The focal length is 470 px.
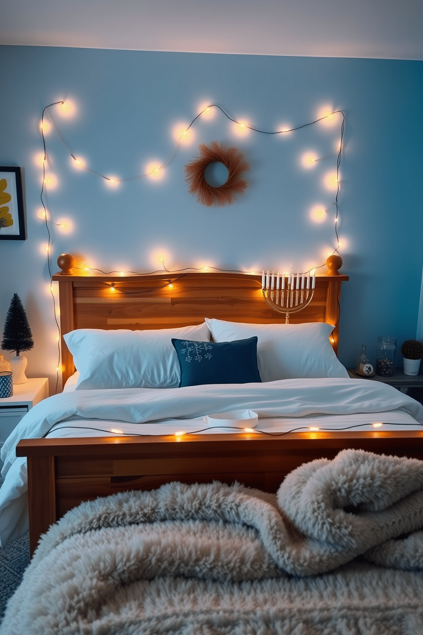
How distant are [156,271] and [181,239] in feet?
0.83

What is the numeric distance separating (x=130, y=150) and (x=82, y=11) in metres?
0.75

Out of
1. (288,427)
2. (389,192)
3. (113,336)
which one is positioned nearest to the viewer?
(288,427)

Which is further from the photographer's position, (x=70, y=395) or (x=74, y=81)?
(x=74, y=81)

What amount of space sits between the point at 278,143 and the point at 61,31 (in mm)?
1365

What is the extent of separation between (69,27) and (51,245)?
3.89 ft

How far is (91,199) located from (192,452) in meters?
1.90

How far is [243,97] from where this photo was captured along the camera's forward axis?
2.87 metres

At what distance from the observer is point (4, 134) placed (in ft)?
9.02

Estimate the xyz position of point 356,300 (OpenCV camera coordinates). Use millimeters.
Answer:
(959, -110, 3110)

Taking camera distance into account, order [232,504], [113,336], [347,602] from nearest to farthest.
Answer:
1. [347,602]
2. [232,504]
3. [113,336]

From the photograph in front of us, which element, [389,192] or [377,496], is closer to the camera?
[377,496]

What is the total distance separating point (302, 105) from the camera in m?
2.91

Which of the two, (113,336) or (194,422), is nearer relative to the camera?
(194,422)

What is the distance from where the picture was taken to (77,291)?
284 centimetres

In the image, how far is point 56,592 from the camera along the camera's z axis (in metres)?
1.02

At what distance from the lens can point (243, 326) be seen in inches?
108

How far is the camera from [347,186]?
3010 mm

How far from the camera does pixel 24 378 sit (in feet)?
9.21

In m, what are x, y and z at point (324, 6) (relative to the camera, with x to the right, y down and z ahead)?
(0.54, -1.49, 2.25)

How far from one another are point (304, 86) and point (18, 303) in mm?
2177

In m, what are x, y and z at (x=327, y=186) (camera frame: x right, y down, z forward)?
(0.74, -0.84, 3.00)

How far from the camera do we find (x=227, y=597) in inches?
41.0
